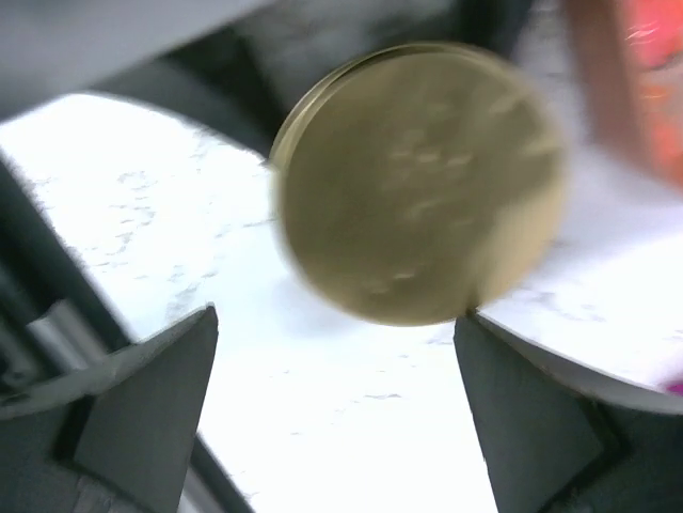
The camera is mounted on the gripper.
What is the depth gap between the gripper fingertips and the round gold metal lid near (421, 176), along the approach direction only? 1.0 centimeters
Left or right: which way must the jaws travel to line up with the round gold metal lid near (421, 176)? Right
